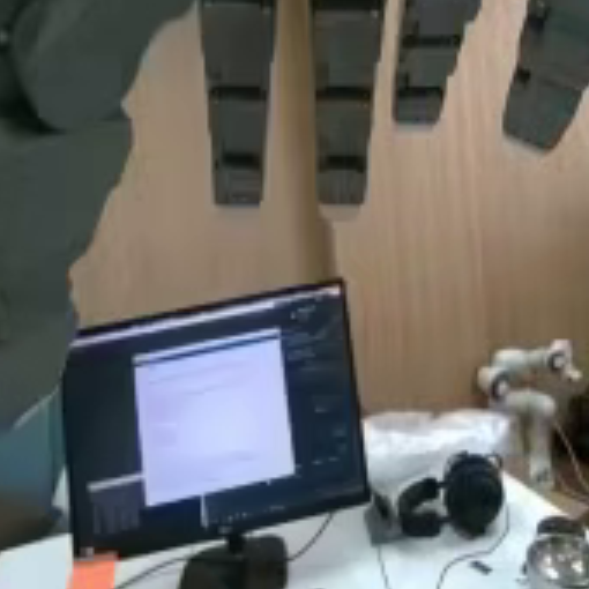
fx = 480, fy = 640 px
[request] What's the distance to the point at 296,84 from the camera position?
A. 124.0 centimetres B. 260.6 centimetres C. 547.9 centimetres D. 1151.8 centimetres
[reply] B. 260.6 centimetres
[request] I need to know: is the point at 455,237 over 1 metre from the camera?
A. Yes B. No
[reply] A. Yes
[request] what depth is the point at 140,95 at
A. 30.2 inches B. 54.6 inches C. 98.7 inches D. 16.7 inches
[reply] C. 98.7 inches
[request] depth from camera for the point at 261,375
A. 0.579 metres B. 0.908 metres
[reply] B. 0.908 metres
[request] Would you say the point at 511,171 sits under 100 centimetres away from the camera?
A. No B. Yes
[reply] A. No
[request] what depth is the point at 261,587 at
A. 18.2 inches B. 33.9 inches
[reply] B. 33.9 inches
